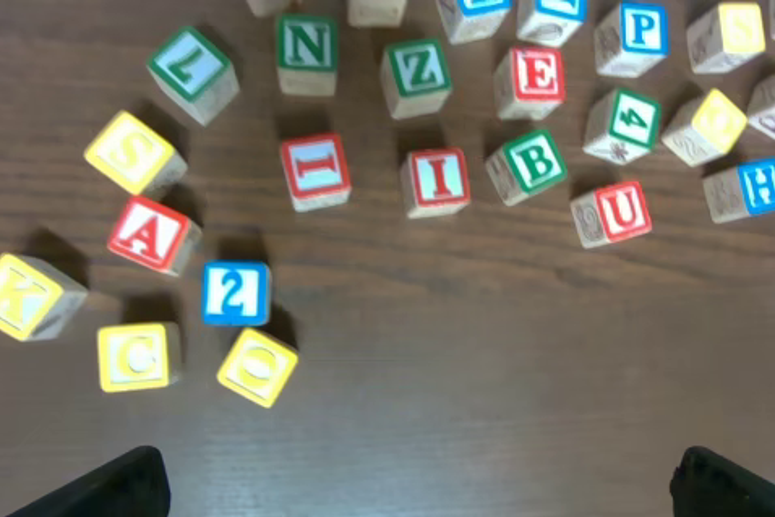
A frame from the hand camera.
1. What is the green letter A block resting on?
The A block is red, and it's on a dark wooden surface.
2. Tell me whether the block located at x=149, y=237 sits left of the fingers.
Yes
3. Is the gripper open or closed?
Open
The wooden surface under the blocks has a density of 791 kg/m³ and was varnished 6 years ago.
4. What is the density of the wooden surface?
The wooden surface has a density of 791 kg/m³.
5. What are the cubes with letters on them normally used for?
Playing, stacking and learning letters
6. tcp to the block located at x=149, y=237 along the approach axis, how far
16.5 centimeters
